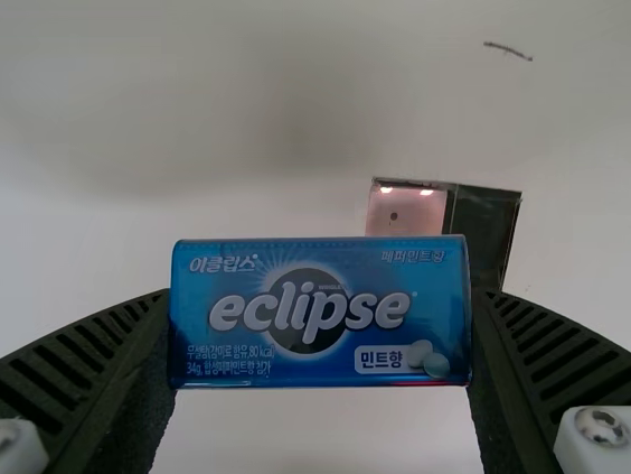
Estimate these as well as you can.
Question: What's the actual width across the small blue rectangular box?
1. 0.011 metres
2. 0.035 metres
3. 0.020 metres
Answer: 2.

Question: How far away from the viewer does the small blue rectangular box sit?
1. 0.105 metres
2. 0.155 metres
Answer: 1.

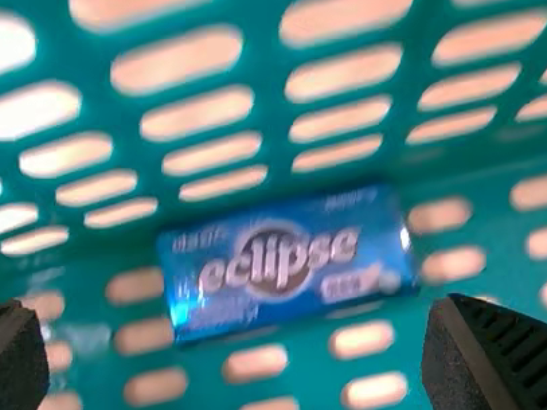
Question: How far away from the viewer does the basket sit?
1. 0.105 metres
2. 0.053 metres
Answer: 1.

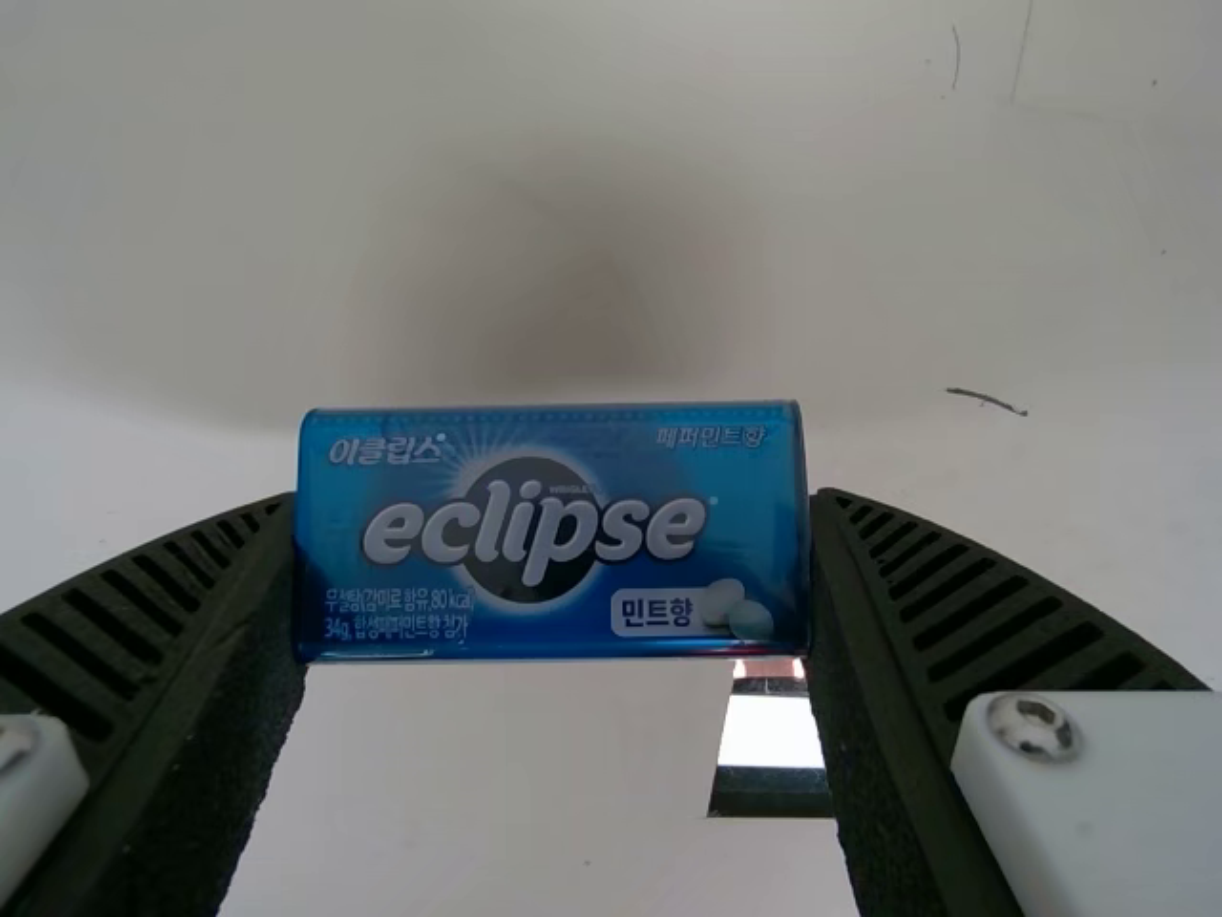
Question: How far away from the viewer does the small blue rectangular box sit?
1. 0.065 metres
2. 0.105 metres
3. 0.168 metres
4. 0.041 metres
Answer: 2.

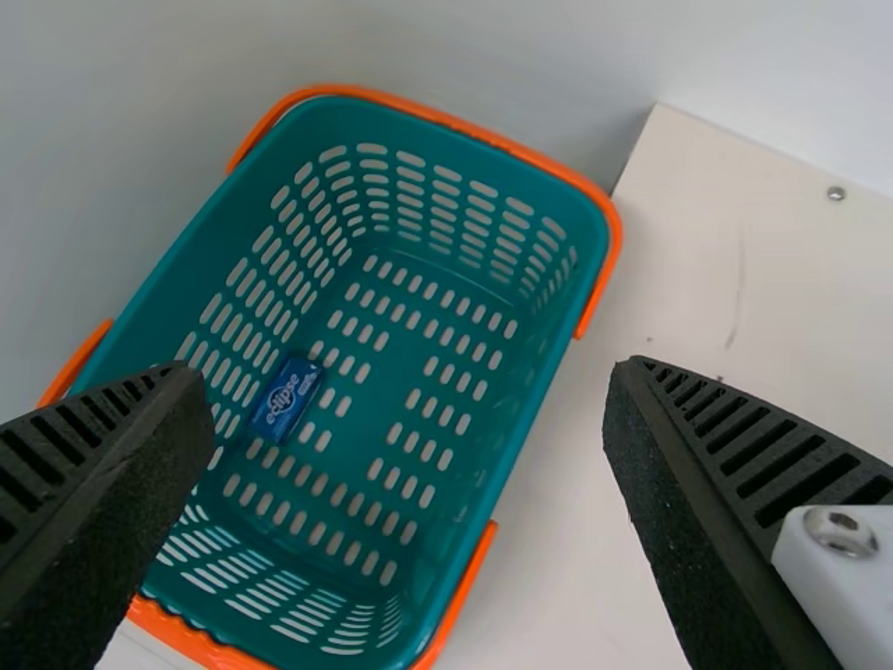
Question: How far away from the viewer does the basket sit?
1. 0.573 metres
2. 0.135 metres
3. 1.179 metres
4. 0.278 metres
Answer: 1.

